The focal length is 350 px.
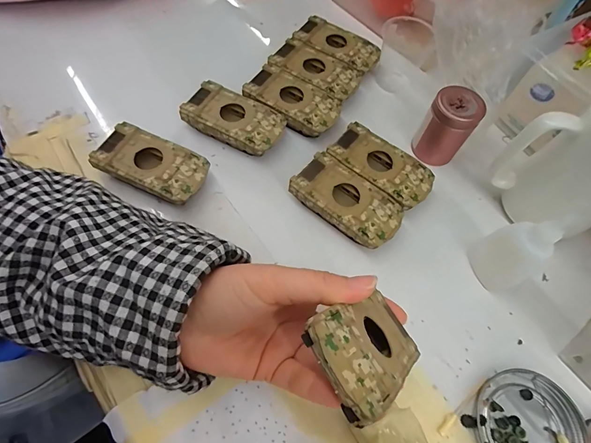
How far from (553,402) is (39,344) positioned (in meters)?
0.36

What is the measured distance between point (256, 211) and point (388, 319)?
15.6cm

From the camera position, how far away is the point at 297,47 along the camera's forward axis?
383 millimetres

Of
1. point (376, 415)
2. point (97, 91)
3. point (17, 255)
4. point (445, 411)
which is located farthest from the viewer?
point (97, 91)

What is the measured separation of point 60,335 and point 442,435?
0.835 feet

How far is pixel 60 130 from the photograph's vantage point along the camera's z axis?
0.34 metres

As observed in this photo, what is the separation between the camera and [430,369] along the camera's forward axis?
267 millimetres

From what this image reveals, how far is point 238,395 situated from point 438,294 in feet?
0.59

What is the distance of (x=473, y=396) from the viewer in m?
0.26

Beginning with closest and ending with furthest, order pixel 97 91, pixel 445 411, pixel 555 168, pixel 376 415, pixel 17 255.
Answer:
pixel 376 415
pixel 17 255
pixel 445 411
pixel 555 168
pixel 97 91

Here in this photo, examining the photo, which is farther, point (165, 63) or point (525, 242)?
point (165, 63)

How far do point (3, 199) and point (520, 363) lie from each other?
1.284 ft

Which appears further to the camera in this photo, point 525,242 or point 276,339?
point 525,242

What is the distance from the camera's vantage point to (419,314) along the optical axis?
0.937 ft

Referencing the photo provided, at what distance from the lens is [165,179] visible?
29.8 centimetres

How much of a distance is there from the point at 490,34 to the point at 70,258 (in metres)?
0.41

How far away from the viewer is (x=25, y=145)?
0.33 meters

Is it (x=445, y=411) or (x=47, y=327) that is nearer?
(x=47, y=327)

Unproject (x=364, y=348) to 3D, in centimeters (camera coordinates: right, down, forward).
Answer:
(3.4, 6.2, 16.8)

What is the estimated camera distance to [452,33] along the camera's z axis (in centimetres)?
32.8

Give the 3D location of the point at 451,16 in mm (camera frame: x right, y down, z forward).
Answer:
(148, -195, 329)

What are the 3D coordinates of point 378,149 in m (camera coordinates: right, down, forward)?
(0.079, -0.068, 0.332)

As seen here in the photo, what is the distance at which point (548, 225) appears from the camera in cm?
24.1
